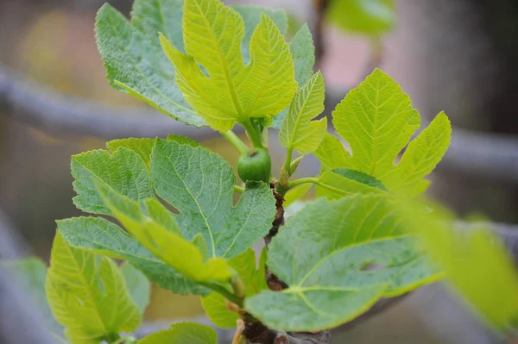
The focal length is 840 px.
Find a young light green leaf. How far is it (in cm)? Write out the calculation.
Position in the image: (340, 264)
Endpoints: (247, 309), (406, 233)
Apparent span = sqrt((406 - 247)^2 + (309 - 233)^2) = 176 px
True span ≈ 7.3 cm
Depth = focal length * true span / apparent span = 840 * 7.3 / 176 = 34.8 cm
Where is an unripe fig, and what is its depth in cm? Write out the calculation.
Position in the image: (255, 165)
Endpoints: (237, 166), (271, 164)
Apparent span = sqrt((271 - 237)^2 + (166 - 164)^2) = 34 px
True span ≈ 1.6 cm
Depth = focal length * true span / apparent span = 840 * 1.6 / 34 = 39.5 cm
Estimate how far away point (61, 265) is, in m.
0.44
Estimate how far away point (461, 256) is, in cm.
28.4
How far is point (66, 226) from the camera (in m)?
0.36
